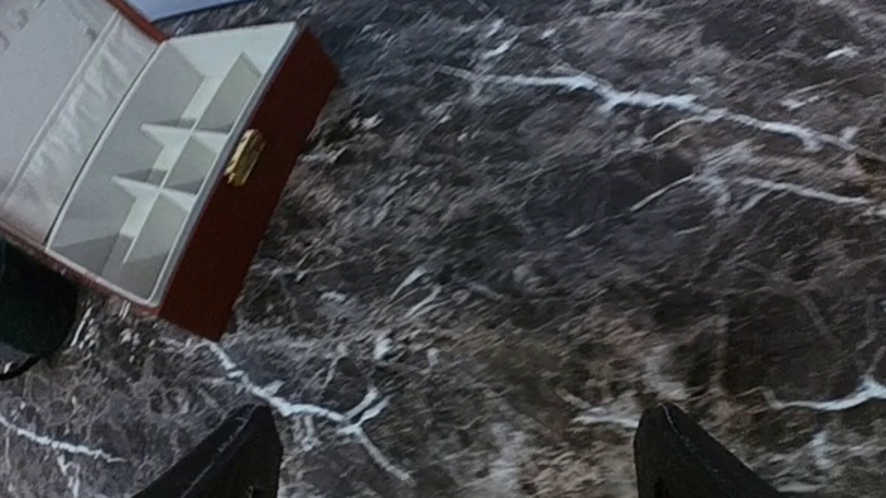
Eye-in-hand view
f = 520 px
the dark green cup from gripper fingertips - 41.9 cm
